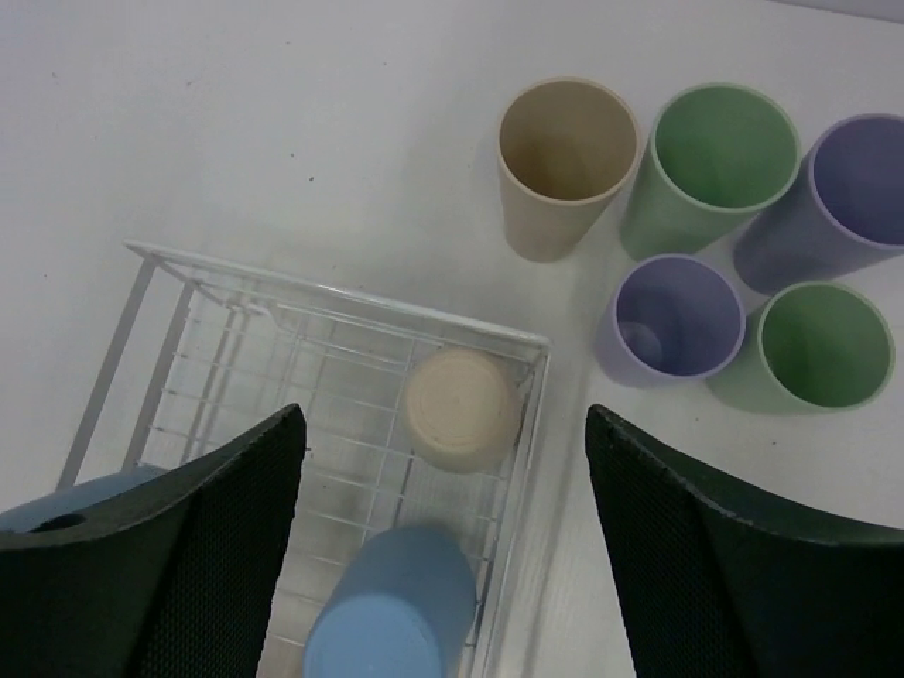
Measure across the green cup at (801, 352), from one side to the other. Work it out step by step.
Real span ≈ 7.9 cm
Edges: (801, 283), (801, 413)
Apparent span = 413 − 283 = 130 px
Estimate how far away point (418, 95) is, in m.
0.489
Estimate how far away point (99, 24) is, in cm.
52.3
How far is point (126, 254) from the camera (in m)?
0.464
